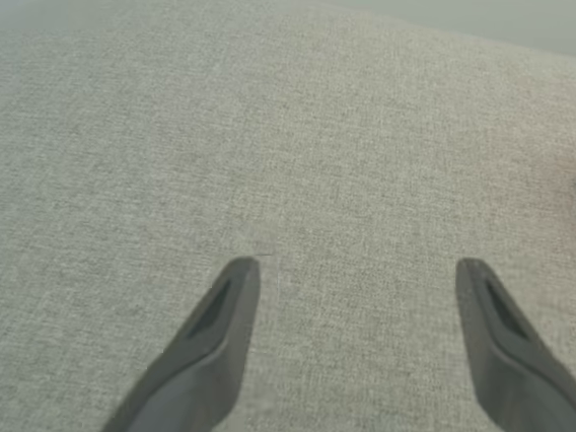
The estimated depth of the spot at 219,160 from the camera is 8.6 inches.
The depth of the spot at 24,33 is 12.1 inches.
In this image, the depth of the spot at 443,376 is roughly 6.0 inches.
